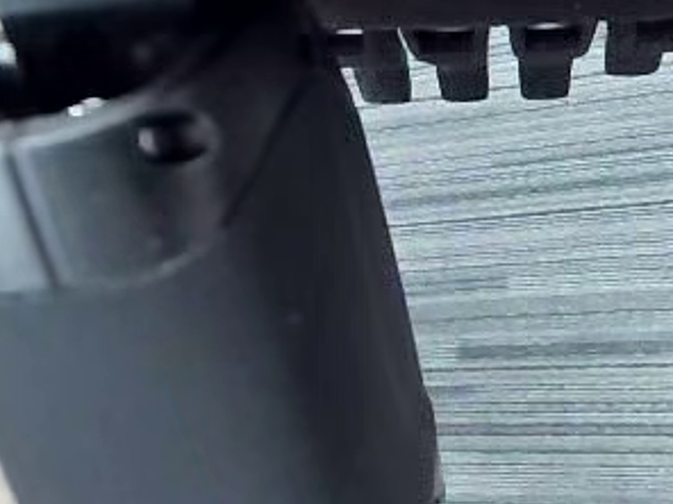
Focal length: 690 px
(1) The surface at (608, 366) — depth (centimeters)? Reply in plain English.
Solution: Measured from the camera, the surface at (608, 366) is 56.7 cm away.
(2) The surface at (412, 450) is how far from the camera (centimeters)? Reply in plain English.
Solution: The surface at (412, 450) appears at a camera distance of 8.3 cm.
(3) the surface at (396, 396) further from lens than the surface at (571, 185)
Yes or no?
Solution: no
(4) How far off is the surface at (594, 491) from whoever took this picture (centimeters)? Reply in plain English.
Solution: The surface at (594, 491) is at a depth of 58.1 cm.
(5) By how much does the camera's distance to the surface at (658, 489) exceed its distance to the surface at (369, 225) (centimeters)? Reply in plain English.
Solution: In this image, the surface at (658, 489) is behind the surface at (369, 225) by roughly 48.1 cm.
